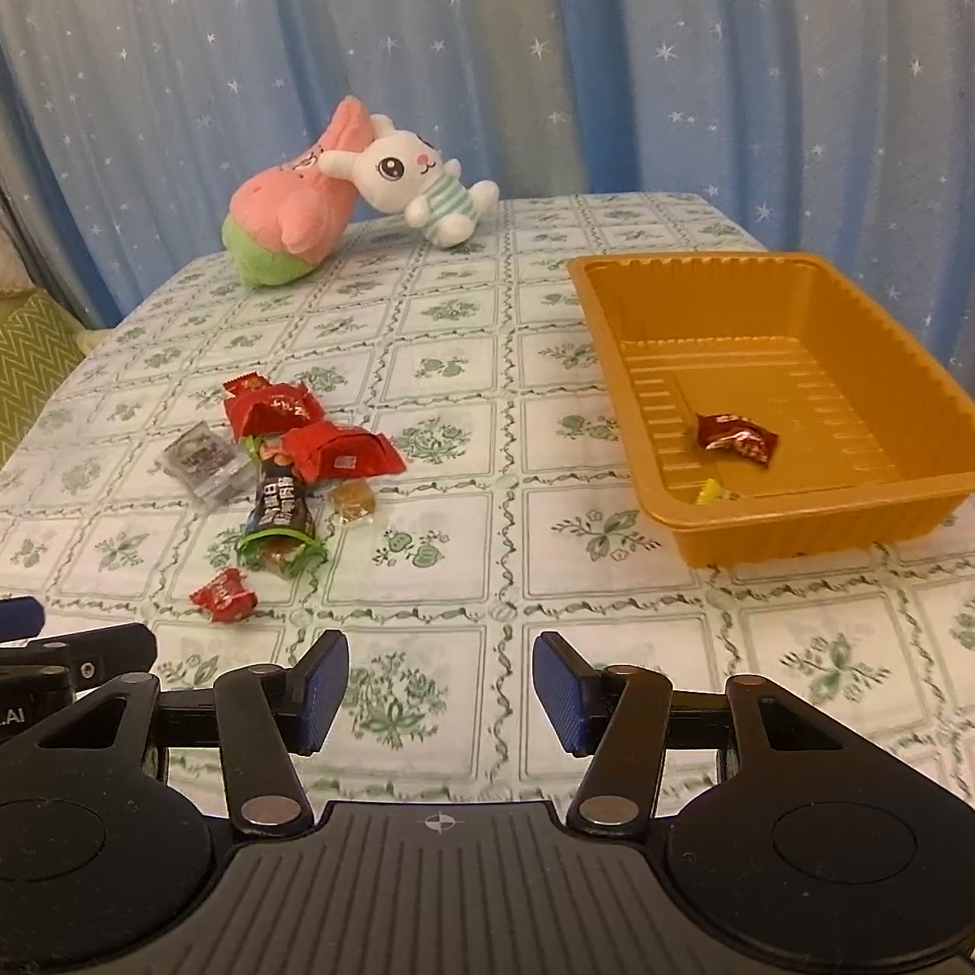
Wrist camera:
**Question:** How broad is the dark red candy packet at (326, 450)? I need it in centimetres.
**Answer:** 3.1 cm

**Question:** How long is the dark red candy packet at (326, 450) at its longest point? I need it in centimetres.
**Answer:** 6.1 cm

**Question:** What distance separates the dark red candy packet at (326, 450) from the camera? I need it in centimetres.
**Answer:** 32.8 cm

**Question:** Please report the distance between the lens and the orange plastic tray at (772, 339). I need it in centimetres.
**Answer:** 38.1 cm

